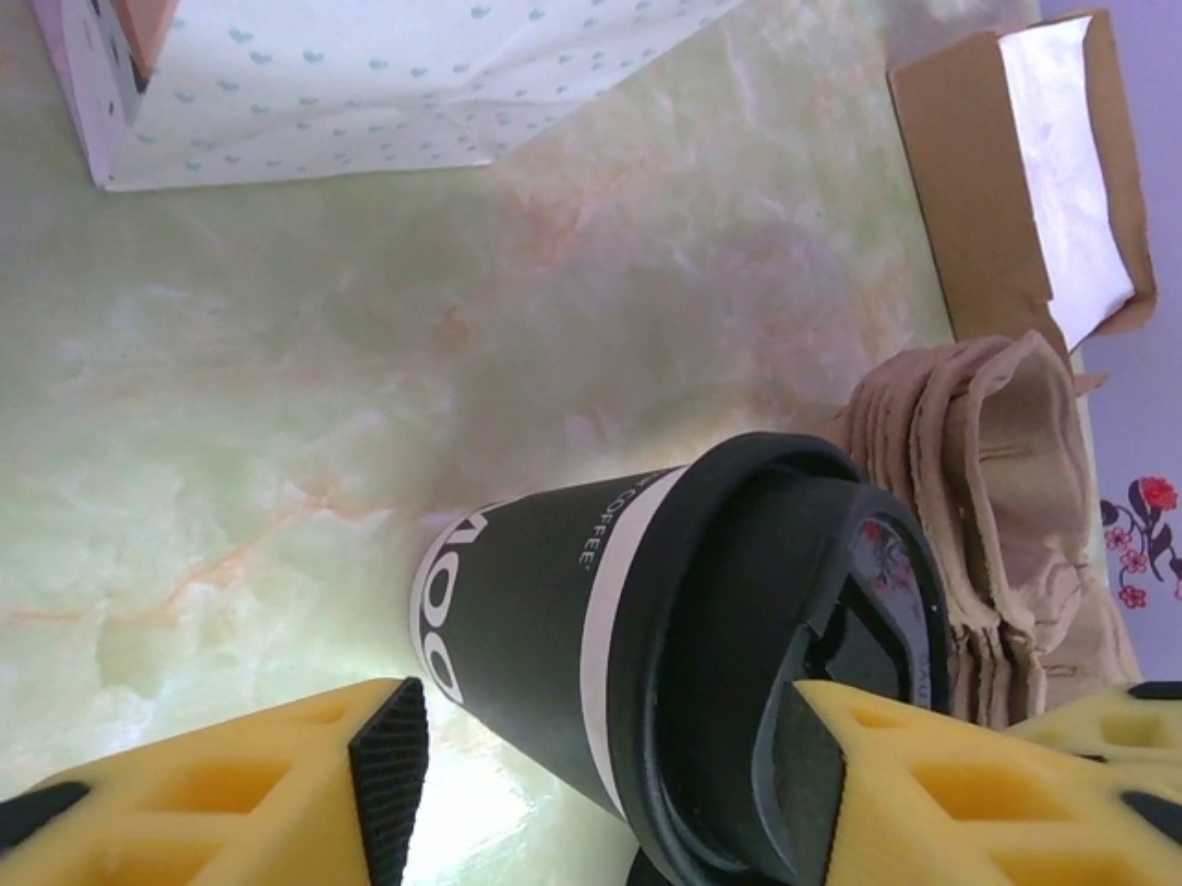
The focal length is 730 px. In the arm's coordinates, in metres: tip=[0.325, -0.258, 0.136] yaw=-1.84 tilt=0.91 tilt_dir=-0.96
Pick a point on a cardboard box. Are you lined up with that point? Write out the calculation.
Cardboard box: at (953, 106)
Where the gripper would land, going straight down: (303, 605)
Offset right in the picture ≈ 0.307 m
Offset up in the picture ≈ 0.252 m
Picture right, in the arm's axes = (cos(yaw), sin(yaw)) = (cos(-1.84), sin(-1.84)) = (-0.266, -0.964)
Picture up, in the arm's axes = (-sin(yaw), cos(yaw)) = (0.964, -0.266)
Move = offset right × picture right + offset up × picture up = 0.307 × (-0.266, -0.964) + 0.252 × (0.964, -0.266) = (0.161, -0.363) m
Target = tip + move = (0.325, -0.258) + (0.161, -0.363) = (0.486, -0.621) m
Length of the move = √(0.161² + (-0.363)²) = 0.397 m
Lined up (within 0.02 m)? 0.397 ≥ 0.02, so no
